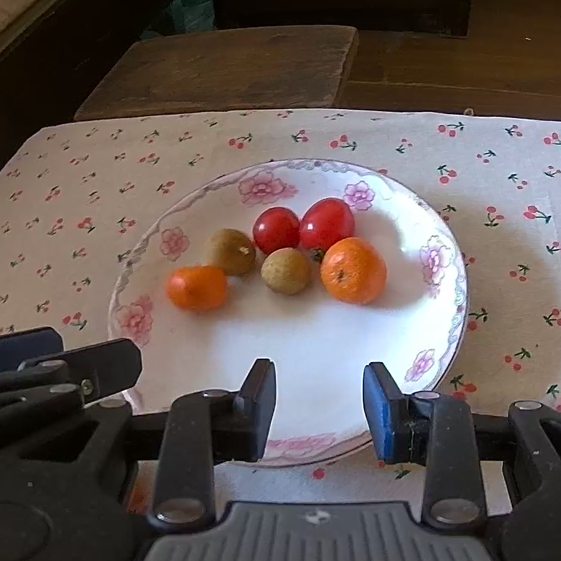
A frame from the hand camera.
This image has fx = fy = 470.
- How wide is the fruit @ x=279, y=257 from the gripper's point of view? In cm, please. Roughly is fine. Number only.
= 3
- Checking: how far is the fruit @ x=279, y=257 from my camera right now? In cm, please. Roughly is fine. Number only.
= 25
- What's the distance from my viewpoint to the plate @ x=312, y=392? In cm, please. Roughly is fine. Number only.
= 22
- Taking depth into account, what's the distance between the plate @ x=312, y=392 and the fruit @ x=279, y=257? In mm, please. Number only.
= 74
